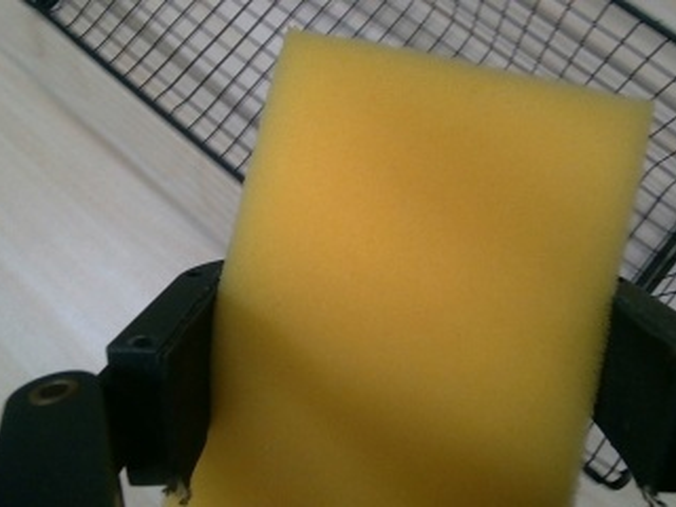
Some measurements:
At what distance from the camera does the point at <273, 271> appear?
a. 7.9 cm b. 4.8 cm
a.

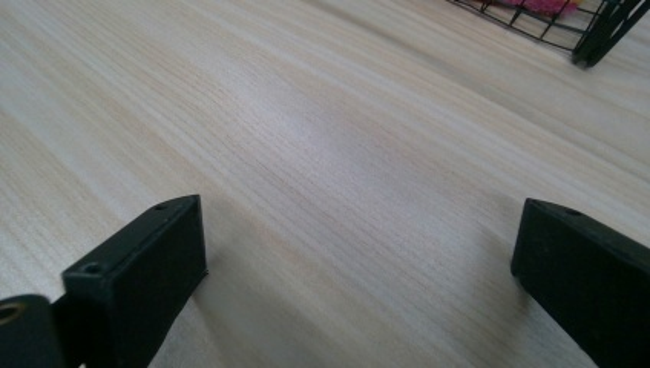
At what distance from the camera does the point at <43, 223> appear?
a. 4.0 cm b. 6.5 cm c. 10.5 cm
c.

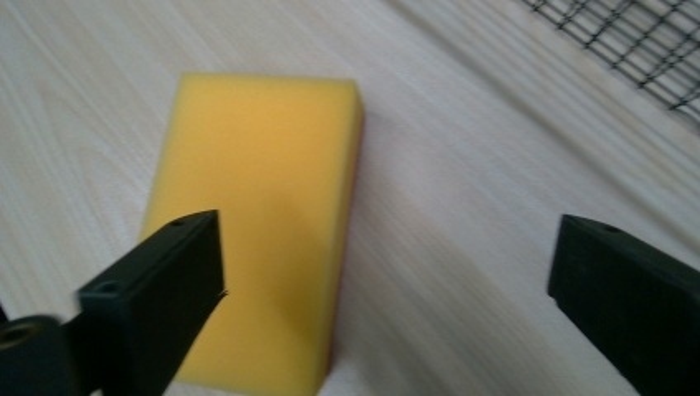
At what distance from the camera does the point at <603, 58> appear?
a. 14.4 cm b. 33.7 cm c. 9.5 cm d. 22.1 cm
a.

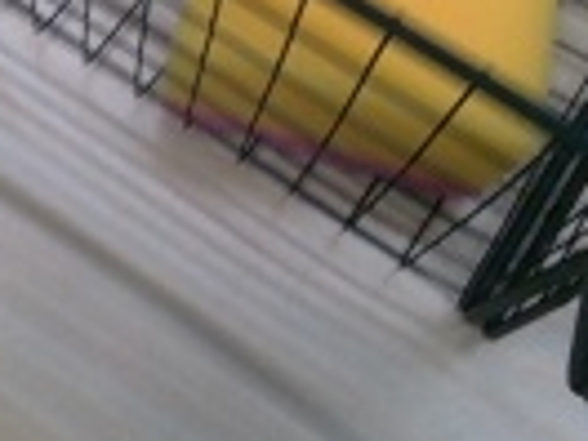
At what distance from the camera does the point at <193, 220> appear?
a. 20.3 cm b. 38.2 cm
a.

